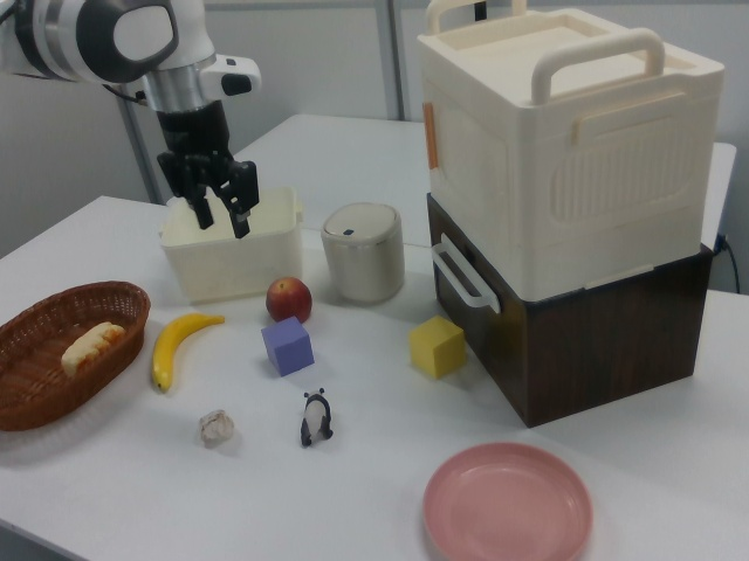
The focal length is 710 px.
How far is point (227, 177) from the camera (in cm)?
85.8
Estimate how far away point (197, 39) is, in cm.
75.9
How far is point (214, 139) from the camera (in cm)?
81.8
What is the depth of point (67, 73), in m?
0.695
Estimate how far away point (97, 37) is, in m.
0.655
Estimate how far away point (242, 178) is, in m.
0.826
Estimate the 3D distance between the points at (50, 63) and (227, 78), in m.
0.179
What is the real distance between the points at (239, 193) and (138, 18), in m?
0.230
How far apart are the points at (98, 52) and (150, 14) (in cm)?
6.4
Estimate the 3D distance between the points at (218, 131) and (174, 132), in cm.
4.8
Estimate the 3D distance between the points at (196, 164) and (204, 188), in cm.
5.7
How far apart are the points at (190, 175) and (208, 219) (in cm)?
8.4
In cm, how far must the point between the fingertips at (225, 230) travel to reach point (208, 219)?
3.2
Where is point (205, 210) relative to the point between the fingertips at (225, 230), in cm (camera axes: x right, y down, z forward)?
-2.7, -2.6, 0.5
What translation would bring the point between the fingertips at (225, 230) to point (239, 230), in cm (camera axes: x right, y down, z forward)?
2.4, 0.2, -3.1
